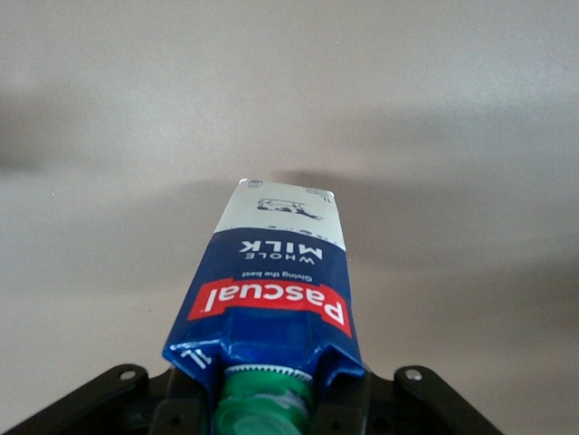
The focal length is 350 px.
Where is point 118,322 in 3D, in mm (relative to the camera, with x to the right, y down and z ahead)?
(-199, 115, 398)

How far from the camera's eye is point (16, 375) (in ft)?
1.369

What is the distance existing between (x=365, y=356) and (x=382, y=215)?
171 millimetres

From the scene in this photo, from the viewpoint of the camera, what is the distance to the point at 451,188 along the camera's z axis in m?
0.356

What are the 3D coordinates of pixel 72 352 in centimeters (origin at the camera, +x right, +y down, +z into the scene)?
(-25.9, 15.5, 40.9)

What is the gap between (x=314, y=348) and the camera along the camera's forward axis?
0.103m

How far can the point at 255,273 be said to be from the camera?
5.11 inches

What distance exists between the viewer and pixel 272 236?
15.7cm

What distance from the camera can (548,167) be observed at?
1.147 ft

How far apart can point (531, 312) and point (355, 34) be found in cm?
35.4

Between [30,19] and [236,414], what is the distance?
15.35 inches

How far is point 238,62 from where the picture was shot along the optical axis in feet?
1.064

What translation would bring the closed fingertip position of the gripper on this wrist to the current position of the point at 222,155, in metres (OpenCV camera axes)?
(-0.059, -0.127, 0.183)

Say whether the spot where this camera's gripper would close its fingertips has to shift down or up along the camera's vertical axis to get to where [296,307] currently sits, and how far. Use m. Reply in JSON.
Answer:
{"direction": "up", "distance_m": 0.035}

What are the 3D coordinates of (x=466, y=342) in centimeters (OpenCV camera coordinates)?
(20.2, 14.0, 40.4)

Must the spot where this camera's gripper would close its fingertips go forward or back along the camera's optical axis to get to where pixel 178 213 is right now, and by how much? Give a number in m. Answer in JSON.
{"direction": "forward", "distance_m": 0.199}

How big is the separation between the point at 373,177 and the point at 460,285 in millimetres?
158

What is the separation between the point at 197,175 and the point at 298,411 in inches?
11.38

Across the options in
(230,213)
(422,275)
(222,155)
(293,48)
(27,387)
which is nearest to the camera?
(230,213)

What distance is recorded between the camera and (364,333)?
0.401 m

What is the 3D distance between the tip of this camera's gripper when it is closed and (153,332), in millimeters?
287

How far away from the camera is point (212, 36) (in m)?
0.319

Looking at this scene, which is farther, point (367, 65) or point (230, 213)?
point (367, 65)

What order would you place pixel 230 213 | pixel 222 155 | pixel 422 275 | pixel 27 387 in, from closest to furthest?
pixel 230 213 → pixel 222 155 → pixel 422 275 → pixel 27 387

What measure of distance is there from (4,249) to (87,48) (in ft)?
0.759

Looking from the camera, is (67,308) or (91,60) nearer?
(91,60)

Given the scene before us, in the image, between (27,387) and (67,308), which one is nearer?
(67,308)
